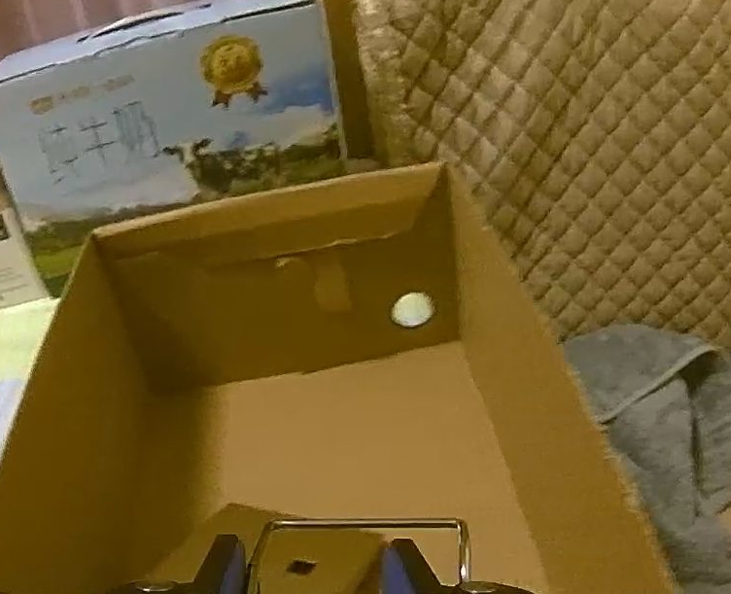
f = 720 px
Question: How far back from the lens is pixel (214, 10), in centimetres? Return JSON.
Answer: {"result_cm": 53.5}

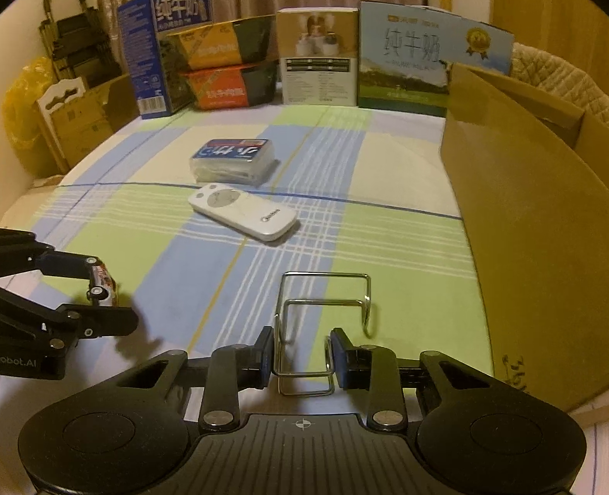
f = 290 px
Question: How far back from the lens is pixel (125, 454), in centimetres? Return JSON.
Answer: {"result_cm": 3.6}

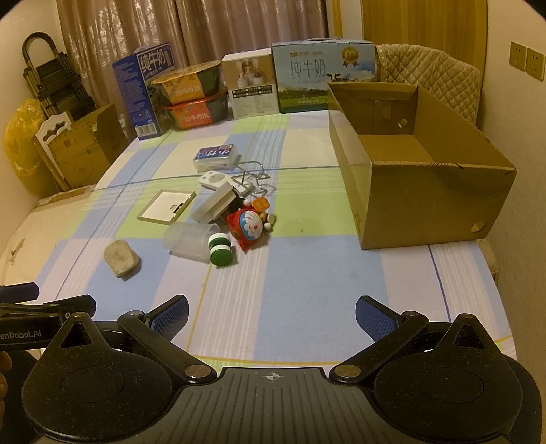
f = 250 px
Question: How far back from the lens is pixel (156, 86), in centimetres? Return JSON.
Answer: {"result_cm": 54.5}

